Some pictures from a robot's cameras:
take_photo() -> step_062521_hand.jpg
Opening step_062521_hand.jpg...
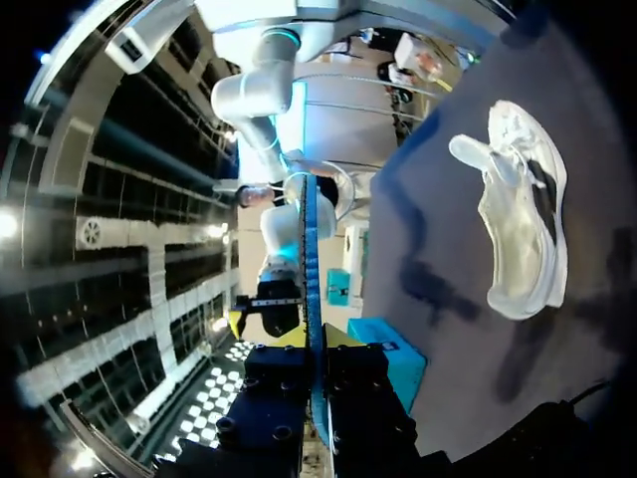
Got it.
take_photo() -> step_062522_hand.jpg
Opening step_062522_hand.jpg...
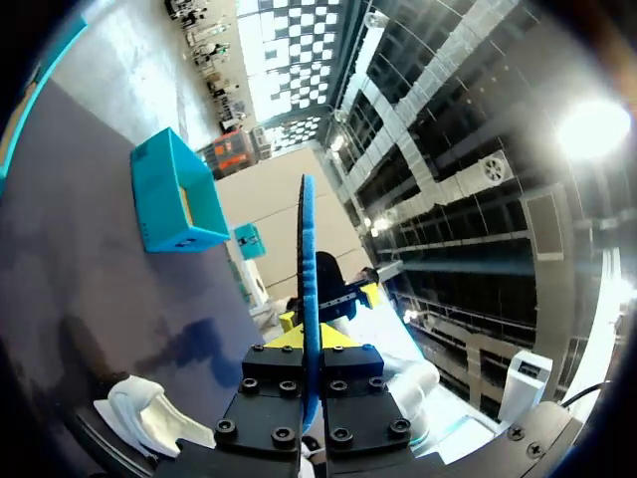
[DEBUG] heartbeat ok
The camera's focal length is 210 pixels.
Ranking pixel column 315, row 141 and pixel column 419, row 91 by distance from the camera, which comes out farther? Pixel column 315, row 141
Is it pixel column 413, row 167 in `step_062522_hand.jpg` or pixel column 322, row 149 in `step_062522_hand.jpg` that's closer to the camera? Pixel column 413, row 167 in `step_062522_hand.jpg`
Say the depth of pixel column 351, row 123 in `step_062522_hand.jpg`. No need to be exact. Roughly 618 cm
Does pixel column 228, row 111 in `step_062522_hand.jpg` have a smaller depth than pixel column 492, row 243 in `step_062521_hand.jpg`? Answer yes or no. No
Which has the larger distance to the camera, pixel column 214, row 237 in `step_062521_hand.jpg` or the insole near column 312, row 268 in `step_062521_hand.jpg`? Pixel column 214, row 237 in `step_062521_hand.jpg`
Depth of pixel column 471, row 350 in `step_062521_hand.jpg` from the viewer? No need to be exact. Roughly 27 cm
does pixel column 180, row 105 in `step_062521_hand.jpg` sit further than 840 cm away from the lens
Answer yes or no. No
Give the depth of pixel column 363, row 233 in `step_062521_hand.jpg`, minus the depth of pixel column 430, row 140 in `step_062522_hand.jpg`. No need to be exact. -204 cm
